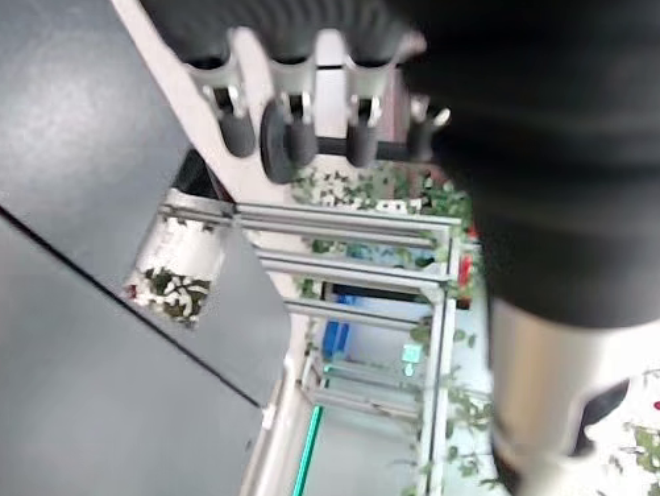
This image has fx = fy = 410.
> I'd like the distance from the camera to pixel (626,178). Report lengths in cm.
4.9
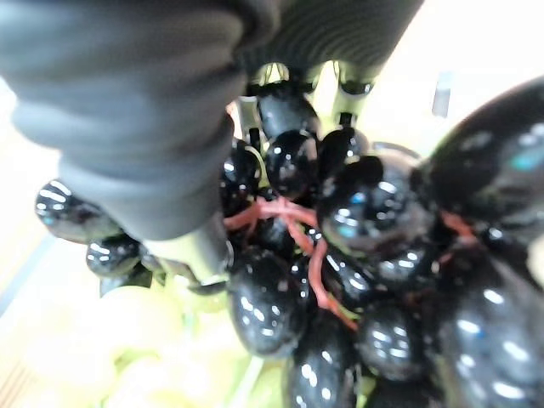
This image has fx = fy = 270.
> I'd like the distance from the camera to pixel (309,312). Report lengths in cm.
8.2
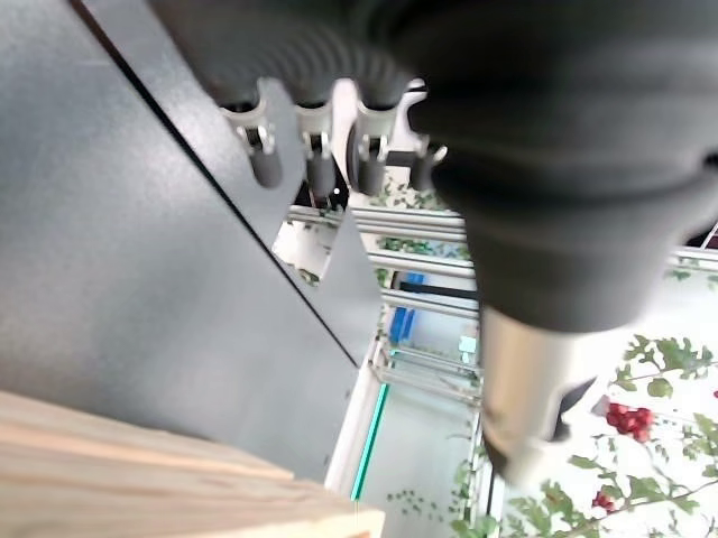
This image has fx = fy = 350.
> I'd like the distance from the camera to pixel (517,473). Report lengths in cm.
10.2
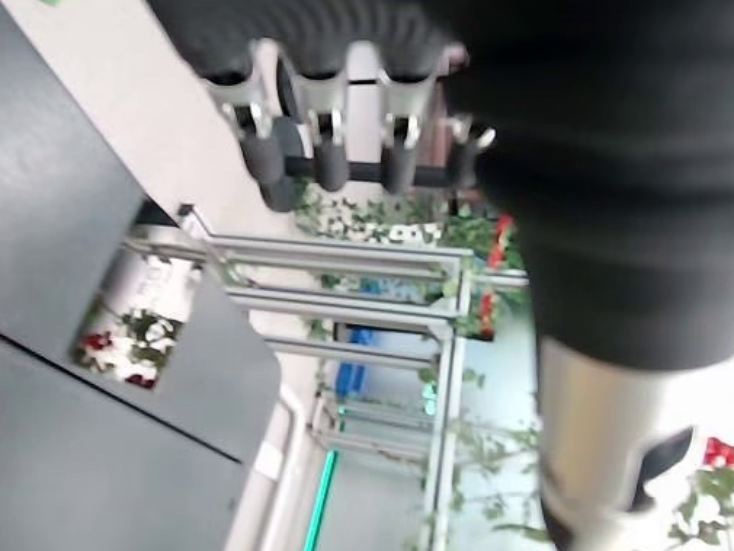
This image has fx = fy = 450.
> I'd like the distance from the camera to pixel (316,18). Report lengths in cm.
8.0
